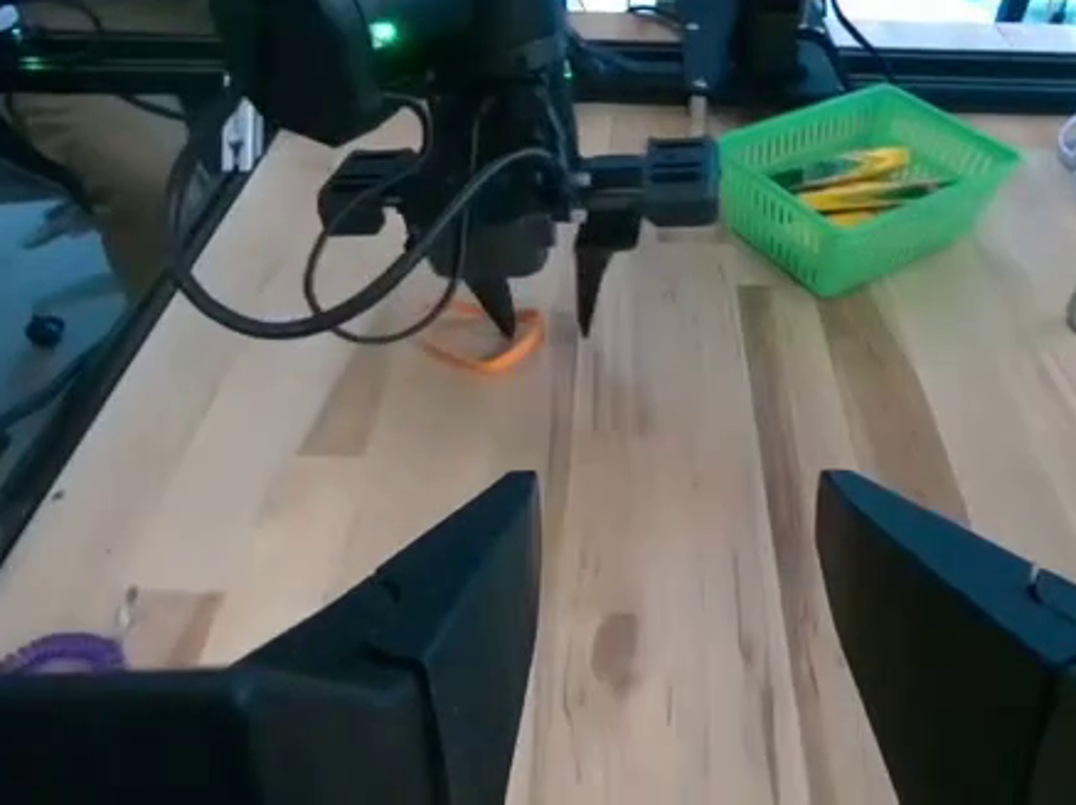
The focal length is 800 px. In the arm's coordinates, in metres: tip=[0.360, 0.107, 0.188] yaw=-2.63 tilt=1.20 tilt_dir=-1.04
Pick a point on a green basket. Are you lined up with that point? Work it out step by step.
Green basket: pixel (835, 254)
Where the gripper would land if it went straight down: below the image
Error right in the image ≈ 0.099 m
Error up in the image ≈ 0.287 m
Image right, in the arm's axes = (cos(yaw), sin(yaw)) = (cos(-2.63), sin(-2.63)) = (-0.872, -0.490)
Image up, in the arm's axes = (-sin(yaw), cos(yaw)) = (0.490, -0.872)
Move = error right · image right + error up · image up = 0.099 · (-0.872, -0.490) + 0.287 · (0.490, -0.872) = (0.054, -0.299) m
Goal = tip + move = (0.360, 0.107) + (0.054, -0.299) = (0.414, -0.192) m
Distance to move = √(0.054² + (-0.299)²) = 0.304 m
Lined up (within 0.02 m)? 0.304 ≥ 0.02, so no
